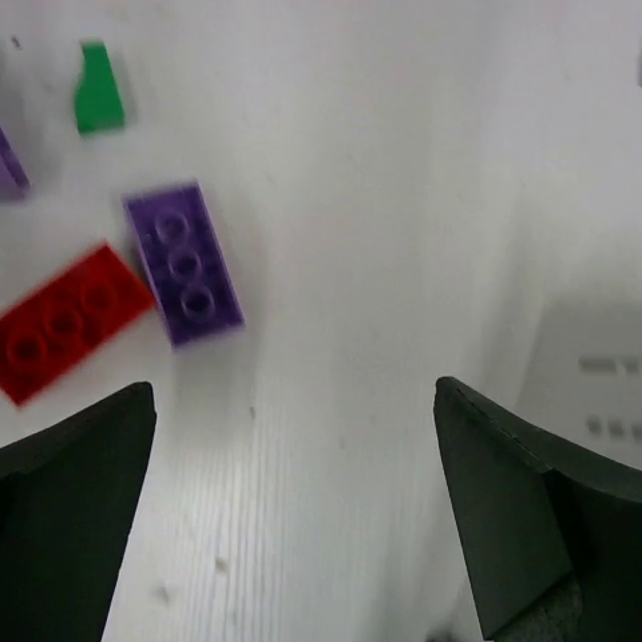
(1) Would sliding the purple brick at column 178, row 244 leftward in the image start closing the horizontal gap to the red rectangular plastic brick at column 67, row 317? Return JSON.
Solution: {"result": "yes"}
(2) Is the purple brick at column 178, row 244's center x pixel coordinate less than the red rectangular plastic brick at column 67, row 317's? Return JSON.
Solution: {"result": "no"}
